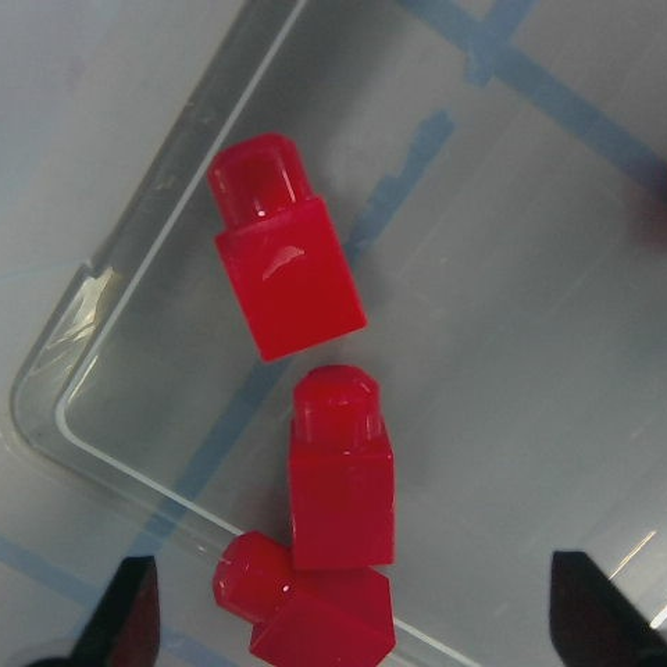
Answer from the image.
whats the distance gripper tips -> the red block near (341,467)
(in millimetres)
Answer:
36 millimetres away.
